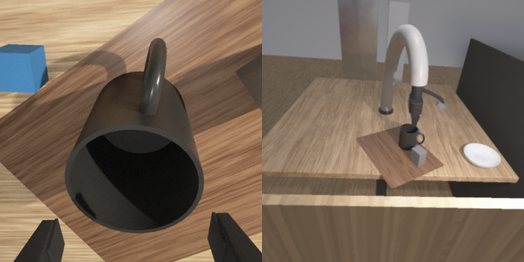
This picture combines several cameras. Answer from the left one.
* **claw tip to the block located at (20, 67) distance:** 5.8 inches
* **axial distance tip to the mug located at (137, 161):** 4.7 inches
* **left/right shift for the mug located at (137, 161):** 0.3 inches to the right
